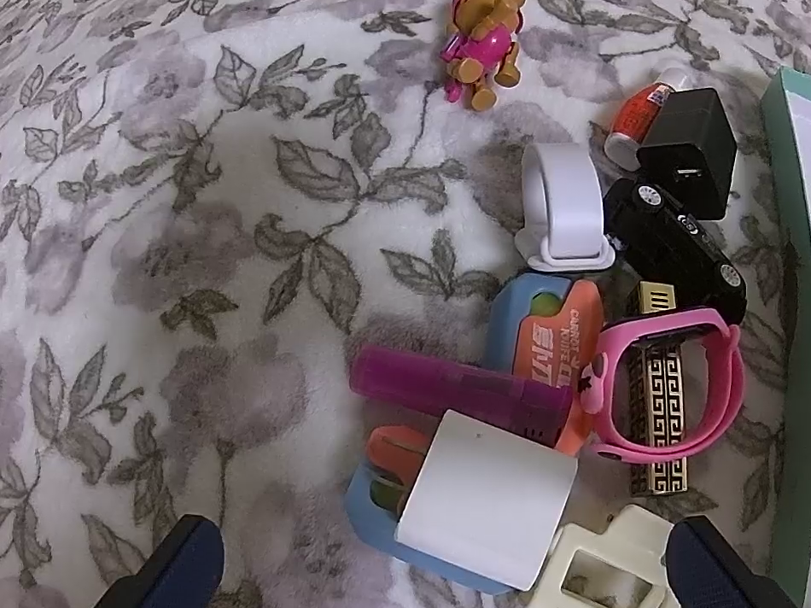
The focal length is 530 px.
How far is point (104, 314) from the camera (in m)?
0.211
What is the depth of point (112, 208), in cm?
22.7
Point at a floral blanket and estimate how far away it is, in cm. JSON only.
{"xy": [189, 166], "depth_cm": 23.1}
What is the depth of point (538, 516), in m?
0.139
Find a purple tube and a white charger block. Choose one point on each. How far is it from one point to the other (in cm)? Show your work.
Purple tube: at (432, 386), depth ≈ 17.8 cm
White charger block: at (488, 494), depth ≈ 14.1 cm
Offset across the image ≈ 3.3 cm
Depth offset = 17.8 − 14.1 = 3.7 cm
Straight-line distance = √(offset across the image² + depth offset²) = √(3.3² + 3.7²) = 5.0 cm
